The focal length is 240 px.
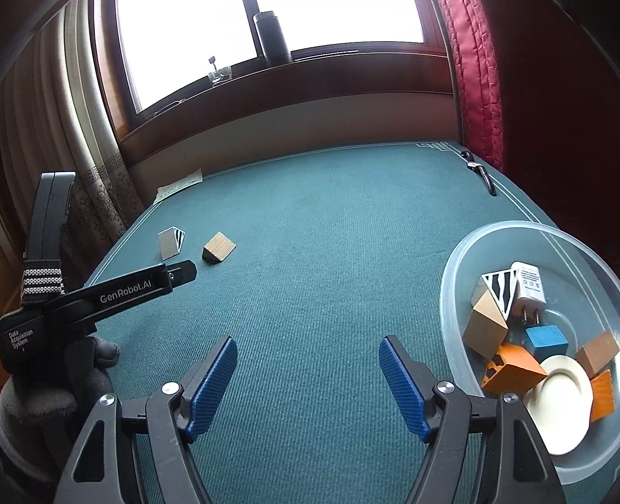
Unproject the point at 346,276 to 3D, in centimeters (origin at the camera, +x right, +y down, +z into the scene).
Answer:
(3.2, 2.1, 21.0)

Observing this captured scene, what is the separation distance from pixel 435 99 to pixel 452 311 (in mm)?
617

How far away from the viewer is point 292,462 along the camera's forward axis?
9.8cm

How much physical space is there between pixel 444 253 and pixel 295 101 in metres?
0.535

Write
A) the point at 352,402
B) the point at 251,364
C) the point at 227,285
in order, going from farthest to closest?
the point at 227,285 > the point at 251,364 > the point at 352,402

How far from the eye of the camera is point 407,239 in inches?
9.18

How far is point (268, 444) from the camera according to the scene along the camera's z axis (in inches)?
4.29

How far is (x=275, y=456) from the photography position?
102 millimetres

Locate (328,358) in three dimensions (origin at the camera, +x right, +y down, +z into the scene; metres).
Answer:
(0.012, 0.070, 0.151)

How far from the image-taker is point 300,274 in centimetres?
22.4

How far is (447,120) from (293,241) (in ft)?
1.856

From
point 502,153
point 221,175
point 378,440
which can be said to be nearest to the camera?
point 378,440

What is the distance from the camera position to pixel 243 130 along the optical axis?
589 mm

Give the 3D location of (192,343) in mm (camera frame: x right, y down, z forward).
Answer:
(-102, 77, 183)

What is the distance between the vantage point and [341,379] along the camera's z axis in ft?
0.449

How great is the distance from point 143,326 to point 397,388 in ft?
0.827

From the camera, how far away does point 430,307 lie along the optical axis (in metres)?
0.165

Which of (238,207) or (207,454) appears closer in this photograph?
(207,454)

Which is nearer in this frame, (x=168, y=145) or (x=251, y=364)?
(x=251, y=364)

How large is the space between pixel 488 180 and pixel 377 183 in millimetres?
176

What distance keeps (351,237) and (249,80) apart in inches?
21.34

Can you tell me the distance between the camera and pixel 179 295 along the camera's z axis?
0.783ft
